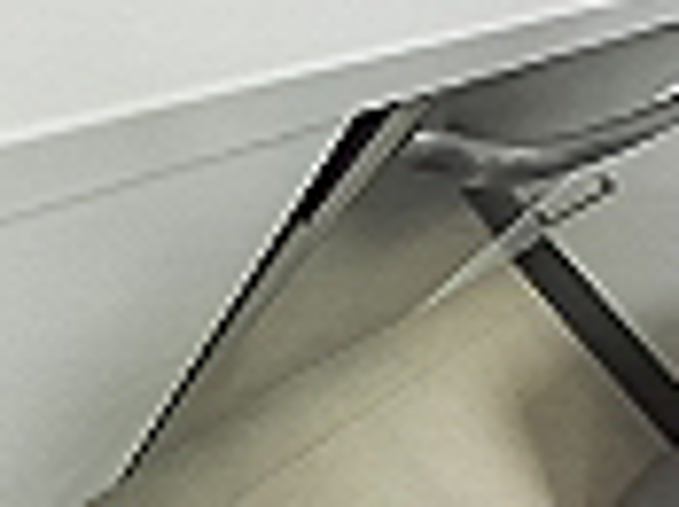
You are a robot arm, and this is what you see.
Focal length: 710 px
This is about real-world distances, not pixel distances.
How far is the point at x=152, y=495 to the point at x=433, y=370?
That's roughly 0.62 m.
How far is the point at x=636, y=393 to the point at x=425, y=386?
That's roughly 0.54 m.
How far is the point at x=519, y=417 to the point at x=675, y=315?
That's roughly 0.39 m.
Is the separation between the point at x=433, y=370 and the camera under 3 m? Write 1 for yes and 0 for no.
1
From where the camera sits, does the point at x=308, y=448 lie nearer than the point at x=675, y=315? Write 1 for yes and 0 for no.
1
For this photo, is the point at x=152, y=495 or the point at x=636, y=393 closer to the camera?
Looks like the point at x=152, y=495.
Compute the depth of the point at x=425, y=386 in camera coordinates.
Looks like 1.38 m.
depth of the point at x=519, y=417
I'd estimate 1.45 m.
